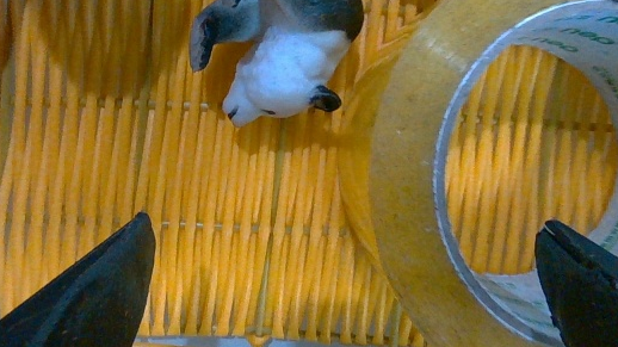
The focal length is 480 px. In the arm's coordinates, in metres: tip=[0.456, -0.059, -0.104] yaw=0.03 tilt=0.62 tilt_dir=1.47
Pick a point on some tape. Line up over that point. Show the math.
Tape: at (416, 200)
Where the gripper would land: (306, 215)
Error right in the picture ≈ 0.017 m
Error up in the picture ≈ 0.007 m
Picture right, in the arm's axes = (cos(yaw), sin(yaw)) = (cos(0.03), sin(0.03)) = (1.000, 0.030)
Picture up, in the arm's axes = (-sin(yaw), cos(yaw)) = (-0.030, 1.000)
Move = error right · picture right + error up · picture up = 0.017 · (1.000, 0.030) + 0.007 · (-0.030, 1.000) = (0.017, 0.008) m
Goal = tip + move = (0.456, -0.059) + (0.017, 0.008) = (0.473, -0.051) m
Distance to move = √(0.017² + 0.008²) = 0.019 m
Already lined up (within 0.02 m)? 0.019 < 0.02, so yes
